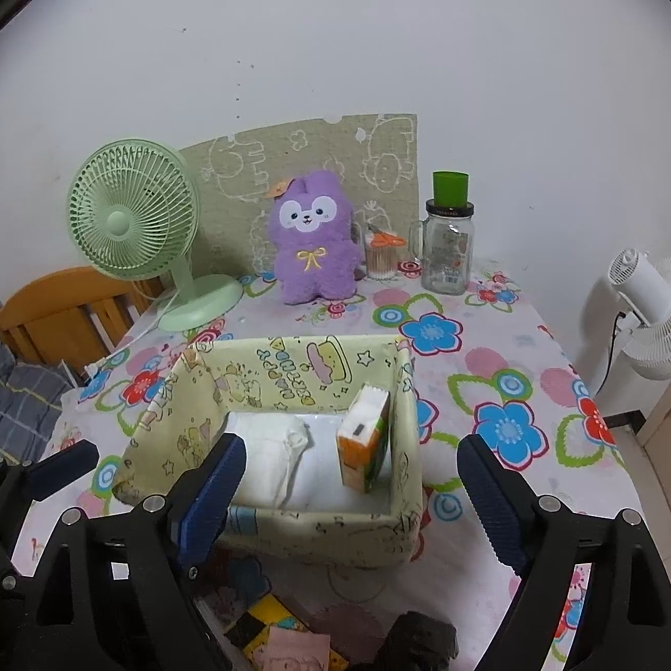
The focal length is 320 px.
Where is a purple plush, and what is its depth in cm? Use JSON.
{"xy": [312, 243], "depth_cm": 44.9}
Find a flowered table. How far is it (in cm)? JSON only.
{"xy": [507, 371], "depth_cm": 33.8}
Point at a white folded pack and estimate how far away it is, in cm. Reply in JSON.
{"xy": [270, 454], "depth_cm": 24.2}
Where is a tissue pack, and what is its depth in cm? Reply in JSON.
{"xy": [366, 438], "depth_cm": 19.7}
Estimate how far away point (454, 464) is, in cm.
25.7
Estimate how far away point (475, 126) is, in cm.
41.5
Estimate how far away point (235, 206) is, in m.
0.522
